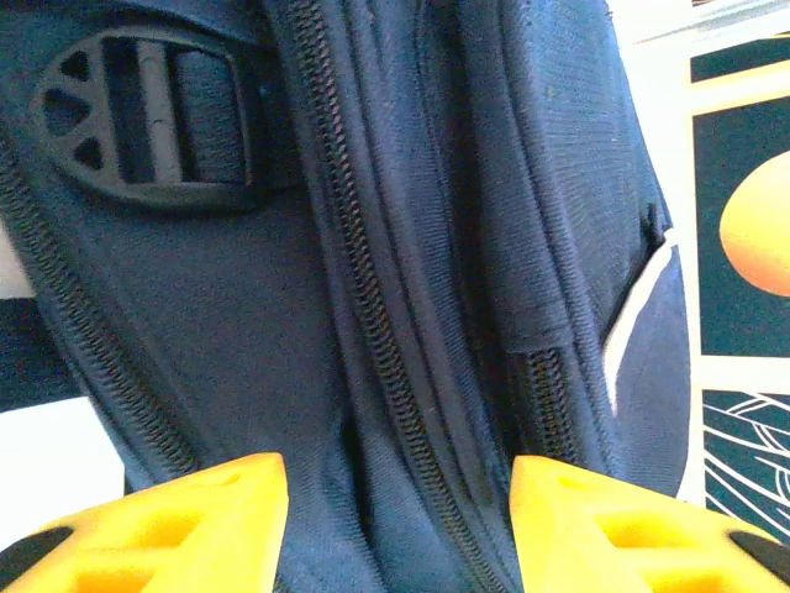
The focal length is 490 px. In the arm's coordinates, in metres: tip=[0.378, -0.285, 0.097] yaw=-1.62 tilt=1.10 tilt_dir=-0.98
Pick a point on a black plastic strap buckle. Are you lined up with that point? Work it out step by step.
Black plastic strap buckle: at (142, 117)
Where the gripper would land if it went straight down: (310, 462)
Offset right in the picture: about -0.032 m
Offset up in the picture: about 0.069 m
Picture right, in the arm's axes = (cos(yaw), sin(yaw)) = (cos(-1.62), sin(-1.62)) = (-0.049, -0.999)
Picture up, in the arm's axes = (-sin(yaw), cos(yaw)) = (0.999, -0.049)
Move = offset right * picture right + offset up * picture up = -0.032 * (-0.049, -0.999) + 0.069 * (0.999, -0.049) = (0.070, 0.029) m
New position = tip + move = (0.378, -0.285) + (0.070, 0.029) = (0.448, -0.256) m
Distance to move = sqrt(0.070^2 + 0.029^2) = 0.076 m
Lined up (within 0.02 m)? 0.076 >= 0.02, so no
